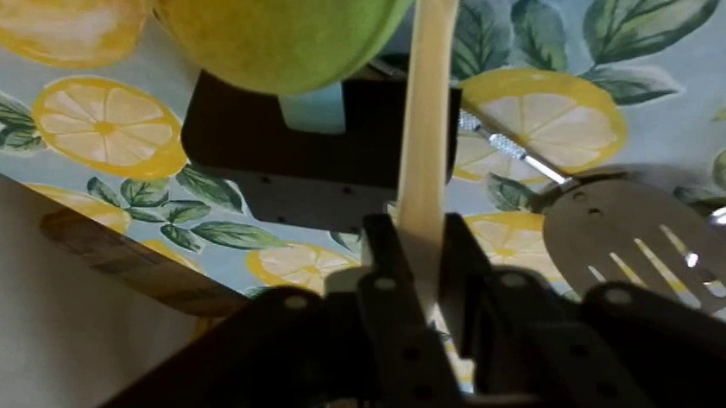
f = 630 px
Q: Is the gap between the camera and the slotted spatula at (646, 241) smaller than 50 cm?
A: yes
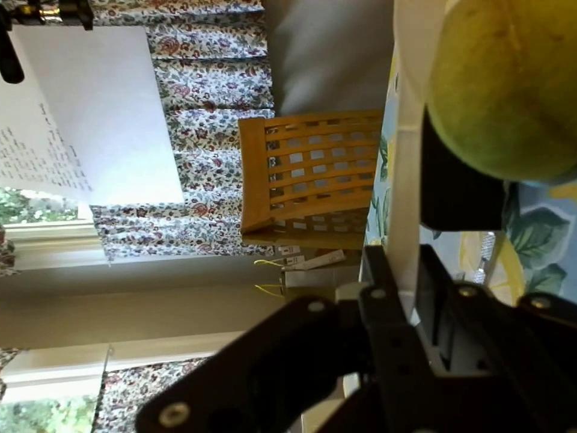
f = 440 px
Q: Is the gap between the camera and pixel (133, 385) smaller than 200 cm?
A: yes
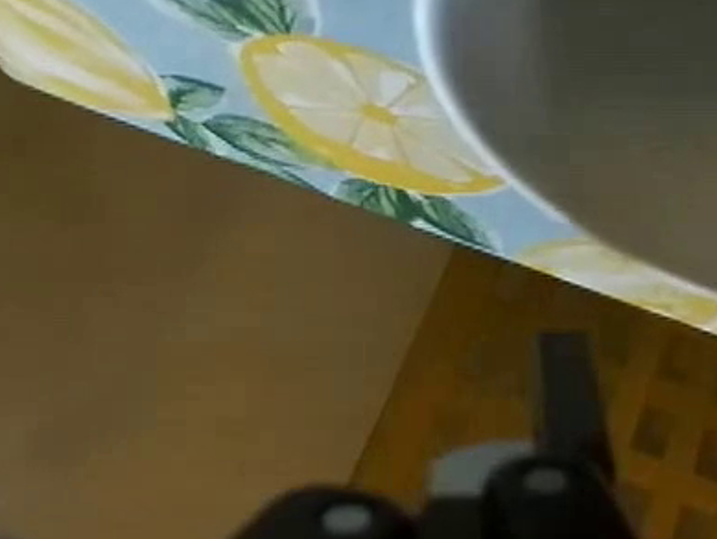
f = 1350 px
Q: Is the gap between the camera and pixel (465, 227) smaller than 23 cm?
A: no
